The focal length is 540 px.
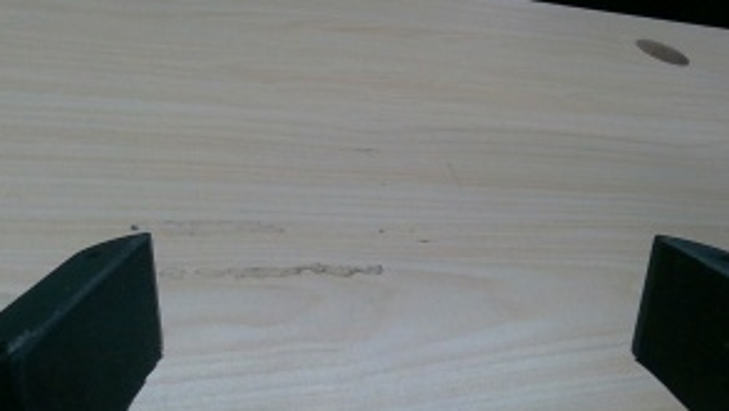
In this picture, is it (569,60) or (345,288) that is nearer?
(345,288)

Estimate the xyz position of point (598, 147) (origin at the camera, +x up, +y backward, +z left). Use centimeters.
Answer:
(3.6, -34.0, -14.6)

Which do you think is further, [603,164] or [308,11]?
[308,11]

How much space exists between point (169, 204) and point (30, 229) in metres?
0.052

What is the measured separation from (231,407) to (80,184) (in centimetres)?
12.2

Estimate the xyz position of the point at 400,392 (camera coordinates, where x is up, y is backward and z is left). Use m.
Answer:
(-0.064, -0.184, -0.012)

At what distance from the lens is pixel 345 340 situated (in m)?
0.195

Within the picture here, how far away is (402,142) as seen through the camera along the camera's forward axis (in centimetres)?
29.7

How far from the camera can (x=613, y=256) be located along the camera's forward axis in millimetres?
263

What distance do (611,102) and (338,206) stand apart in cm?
25.0

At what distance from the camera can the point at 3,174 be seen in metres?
0.220

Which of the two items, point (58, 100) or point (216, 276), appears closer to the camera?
point (216, 276)

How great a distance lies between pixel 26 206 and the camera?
0.210 meters

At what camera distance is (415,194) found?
0.874 feet

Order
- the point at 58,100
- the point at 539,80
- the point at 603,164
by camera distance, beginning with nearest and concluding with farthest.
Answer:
the point at 58,100 → the point at 603,164 → the point at 539,80

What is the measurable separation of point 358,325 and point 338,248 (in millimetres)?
39

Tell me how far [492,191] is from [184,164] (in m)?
0.153

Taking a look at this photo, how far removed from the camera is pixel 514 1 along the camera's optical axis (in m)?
0.521

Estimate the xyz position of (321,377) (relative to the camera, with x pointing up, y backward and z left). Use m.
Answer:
(-0.059, -0.181, 0.015)

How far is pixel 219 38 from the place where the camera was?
342mm

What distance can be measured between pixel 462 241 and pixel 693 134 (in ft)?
0.773

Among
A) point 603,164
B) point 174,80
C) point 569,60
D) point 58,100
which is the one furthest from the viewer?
point 569,60

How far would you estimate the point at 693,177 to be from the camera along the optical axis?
0.337 meters
